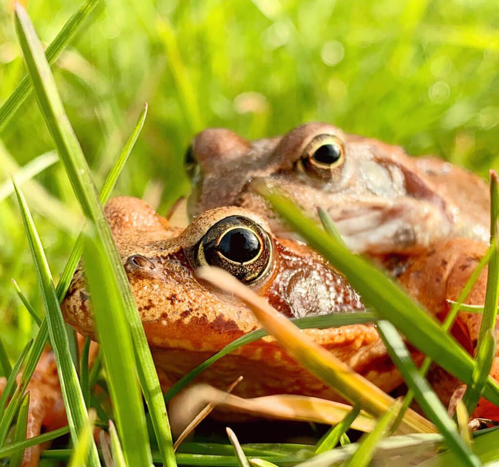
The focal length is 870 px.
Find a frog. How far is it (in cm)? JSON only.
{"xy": [343, 186], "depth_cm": 13.1}
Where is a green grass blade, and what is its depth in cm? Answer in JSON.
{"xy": [262, 334], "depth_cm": 8.6}
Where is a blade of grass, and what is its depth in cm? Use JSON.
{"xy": [95, 217], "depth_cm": 7.7}
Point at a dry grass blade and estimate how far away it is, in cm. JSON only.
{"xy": [313, 354], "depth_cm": 8.0}
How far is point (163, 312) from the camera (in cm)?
9.2
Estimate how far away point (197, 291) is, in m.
0.10
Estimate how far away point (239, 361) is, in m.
0.10
